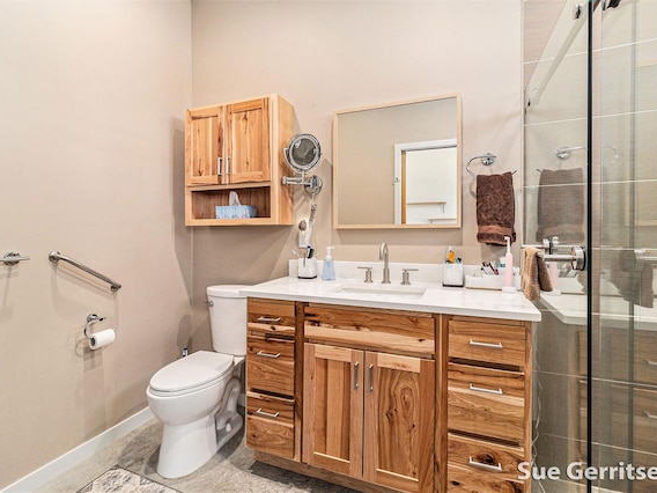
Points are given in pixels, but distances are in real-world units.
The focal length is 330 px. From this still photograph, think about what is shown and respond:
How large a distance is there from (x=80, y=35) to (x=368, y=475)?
2458 millimetres

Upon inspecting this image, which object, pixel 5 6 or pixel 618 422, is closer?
pixel 618 422

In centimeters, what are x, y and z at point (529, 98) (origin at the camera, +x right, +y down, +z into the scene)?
(94, -70, 162)

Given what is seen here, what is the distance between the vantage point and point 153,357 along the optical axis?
2097 millimetres

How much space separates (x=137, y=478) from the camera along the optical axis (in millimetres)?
1554

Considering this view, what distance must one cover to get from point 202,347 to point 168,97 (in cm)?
173

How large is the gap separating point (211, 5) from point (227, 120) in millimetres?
999

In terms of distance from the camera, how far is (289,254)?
2.14m

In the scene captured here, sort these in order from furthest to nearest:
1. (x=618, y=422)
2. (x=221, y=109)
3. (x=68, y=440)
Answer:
(x=221, y=109)
(x=68, y=440)
(x=618, y=422)

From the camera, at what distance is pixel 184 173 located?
89.5 inches

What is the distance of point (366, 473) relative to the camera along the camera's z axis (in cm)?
138

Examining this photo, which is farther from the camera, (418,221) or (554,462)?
(418,221)

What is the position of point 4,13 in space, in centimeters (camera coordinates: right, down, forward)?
(-135, -97, 134)

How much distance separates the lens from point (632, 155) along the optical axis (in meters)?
0.85

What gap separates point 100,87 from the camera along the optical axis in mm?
1734

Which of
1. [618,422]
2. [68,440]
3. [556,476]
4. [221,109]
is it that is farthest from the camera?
[221,109]

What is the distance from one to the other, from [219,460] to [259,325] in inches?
30.9

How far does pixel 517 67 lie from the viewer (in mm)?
1690

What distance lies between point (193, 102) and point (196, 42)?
425 mm

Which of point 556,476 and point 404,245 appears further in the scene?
point 404,245

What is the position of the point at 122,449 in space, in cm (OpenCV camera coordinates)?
(-112, 110, 177)

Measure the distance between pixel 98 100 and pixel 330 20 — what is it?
1394mm

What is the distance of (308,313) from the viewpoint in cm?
148
